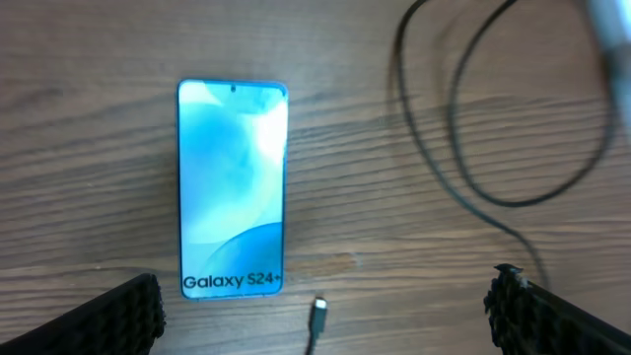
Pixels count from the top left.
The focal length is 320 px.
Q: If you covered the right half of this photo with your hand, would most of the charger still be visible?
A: No.
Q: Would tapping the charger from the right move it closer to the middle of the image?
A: Yes.
